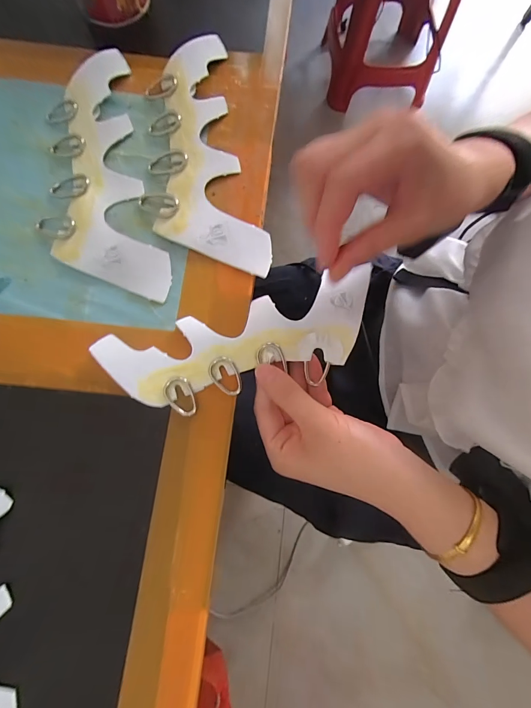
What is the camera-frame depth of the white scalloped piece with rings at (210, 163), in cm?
26.9
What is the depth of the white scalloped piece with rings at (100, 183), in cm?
26.4
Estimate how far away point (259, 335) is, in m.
0.242
